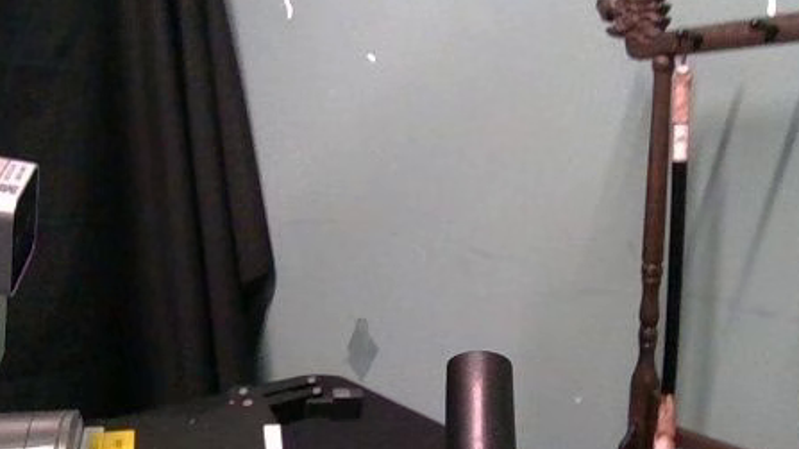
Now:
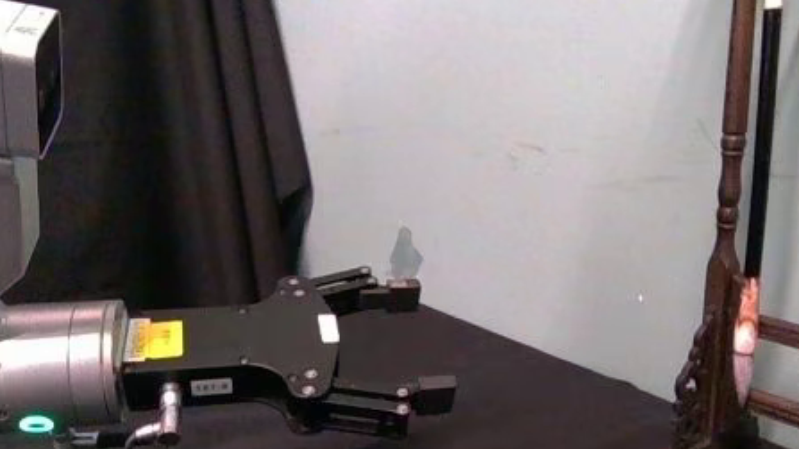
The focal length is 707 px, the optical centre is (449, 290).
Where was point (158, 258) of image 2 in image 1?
[118, 339]
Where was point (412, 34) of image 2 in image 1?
[373, 140]
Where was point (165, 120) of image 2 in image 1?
[134, 206]
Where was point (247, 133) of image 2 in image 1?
[214, 220]
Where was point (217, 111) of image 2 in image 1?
[185, 199]
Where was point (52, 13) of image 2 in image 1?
[31, 168]
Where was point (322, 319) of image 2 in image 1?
[268, 429]
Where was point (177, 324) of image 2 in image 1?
[129, 434]
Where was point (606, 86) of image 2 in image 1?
[547, 203]
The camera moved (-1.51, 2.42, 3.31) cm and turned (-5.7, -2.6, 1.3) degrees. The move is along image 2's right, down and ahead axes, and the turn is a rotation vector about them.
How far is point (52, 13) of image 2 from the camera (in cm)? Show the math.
Same point in image 1: (31, 168)
Lens distortion: small
Without the rotation = (31, 168) rotated by (5.7, 2.6, -1.3) degrees = (61, 107)
Shift in y = 107 − 13 = 94 px
Pixels from centre = 107 − 290 = -183 px
Depth = (focal length × move down − pixels from centre × move ahead) / shift = (707 × 2.42 − (-183) × 3.31) / 94 = (1710.94 − (-605.73)) / 94 = 2316.67 / 94 = 24.6 cm
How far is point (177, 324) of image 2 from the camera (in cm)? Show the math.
Same point in image 1: (129, 434)
Lens distortion: small
Without the rotation = (129, 434) rotated by (5.7, 2.6, -1.3) degrees = (174, 367)
Shift in y = 367 − 324 = 43 px
Pixels from centre = 367 − 290 = 77 px
Depth = (focal length × move down − pixels from centre × move ahead) / shift = (707 × 2.42 − 77 × 3.31) / 43 = (1710.94 − 254.87) / 43 = 1456.07 / 43 = 33.9 cm
